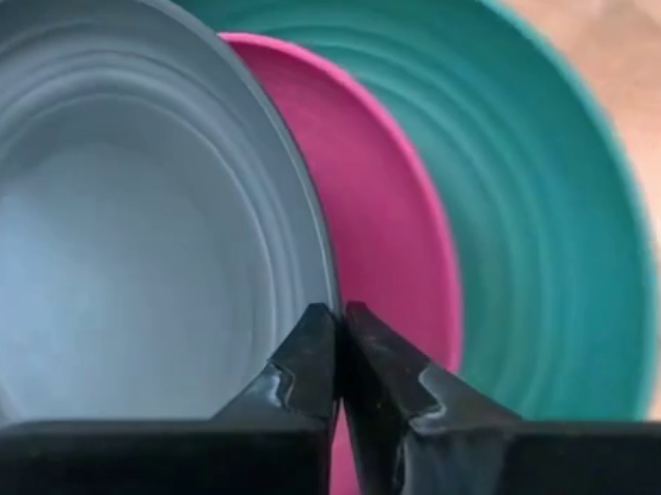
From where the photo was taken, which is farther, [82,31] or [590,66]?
[590,66]

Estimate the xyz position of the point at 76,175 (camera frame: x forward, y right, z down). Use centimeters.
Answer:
(15.3, -9.0, -2.5)

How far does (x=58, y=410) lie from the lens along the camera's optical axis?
6.33 inches

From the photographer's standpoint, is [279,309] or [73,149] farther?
[73,149]

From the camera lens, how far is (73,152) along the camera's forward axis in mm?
153

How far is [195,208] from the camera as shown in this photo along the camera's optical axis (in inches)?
5.48

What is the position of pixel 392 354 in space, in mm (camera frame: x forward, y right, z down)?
(77, 10, 18)

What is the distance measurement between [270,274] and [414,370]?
6.9cm

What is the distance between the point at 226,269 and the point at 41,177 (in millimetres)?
83

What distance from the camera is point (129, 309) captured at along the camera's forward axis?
14.9cm

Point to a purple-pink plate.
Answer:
[389, 218]

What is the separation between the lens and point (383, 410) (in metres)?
0.07

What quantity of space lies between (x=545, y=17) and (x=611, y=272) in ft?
0.31

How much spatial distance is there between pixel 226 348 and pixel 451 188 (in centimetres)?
10.1

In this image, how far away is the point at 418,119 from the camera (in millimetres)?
179

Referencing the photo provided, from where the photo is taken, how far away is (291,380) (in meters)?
0.07

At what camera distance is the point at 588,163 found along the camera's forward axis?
14.5 centimetres

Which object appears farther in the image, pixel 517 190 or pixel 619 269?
pixel 517 190
